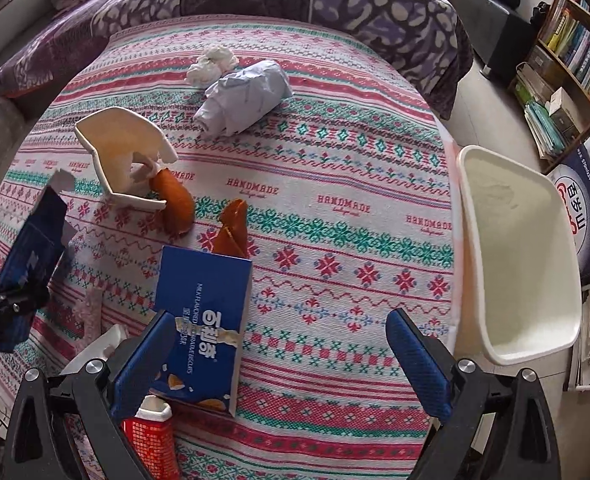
- Tell me if the grey paper wad at (244, 96) is farther away than the blue biscuit box at (203, 314).
= yes
- When you look at this picture and think about how far things are from the camera, which would you say is nearer, the torn white box at (122, 155) or point (353, 107)?
= torn white box at (122, 155)
- Give me the direct distance from the torn white box at (122, 155) to the red packet at (152, 445). I need it in centimeters. No need to be exact. Number only.
= 18
- Is distance camera to the red packet at (152, 445) smaller than 20 centimeters?
= yes
